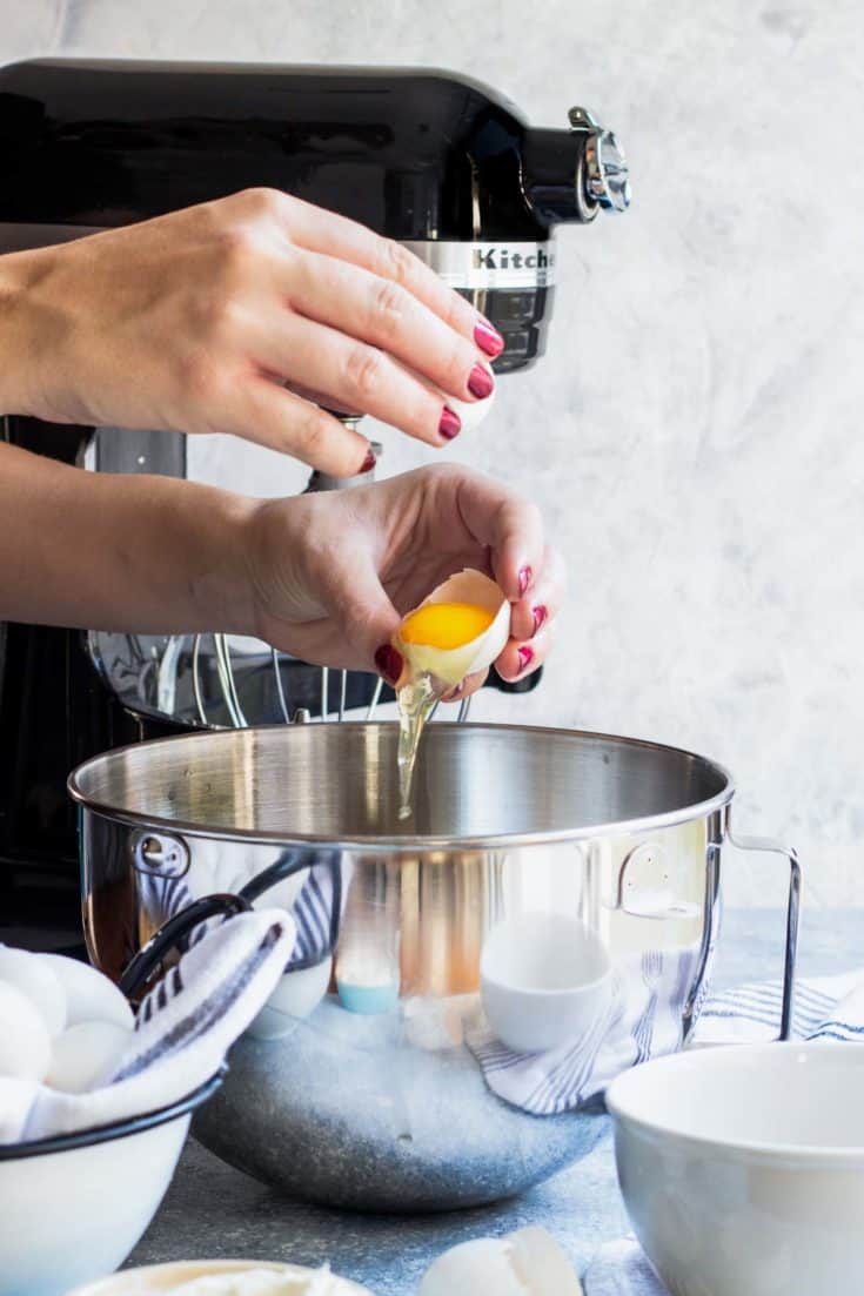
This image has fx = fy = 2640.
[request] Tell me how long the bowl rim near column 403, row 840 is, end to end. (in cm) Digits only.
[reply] 23.5
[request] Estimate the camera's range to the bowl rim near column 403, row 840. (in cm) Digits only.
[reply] 91.6
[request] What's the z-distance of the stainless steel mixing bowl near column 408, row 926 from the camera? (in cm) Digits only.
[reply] 92.4
